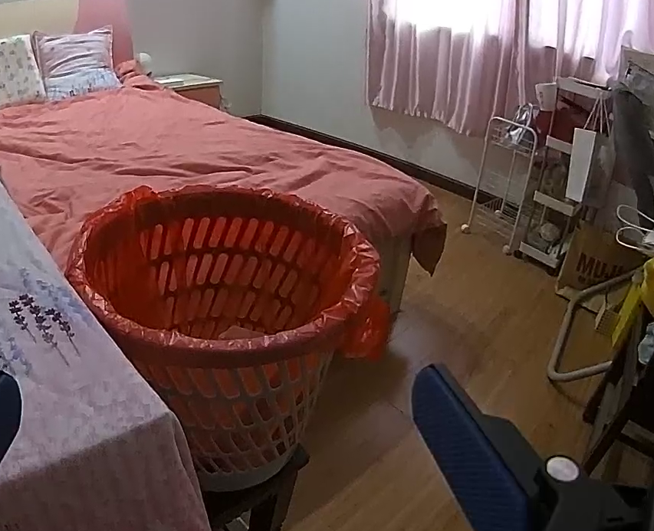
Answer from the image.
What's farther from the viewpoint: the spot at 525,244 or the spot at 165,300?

spot at 525,244

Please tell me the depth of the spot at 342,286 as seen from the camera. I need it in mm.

419

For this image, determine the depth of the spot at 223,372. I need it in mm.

308

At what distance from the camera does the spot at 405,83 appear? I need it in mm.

2514

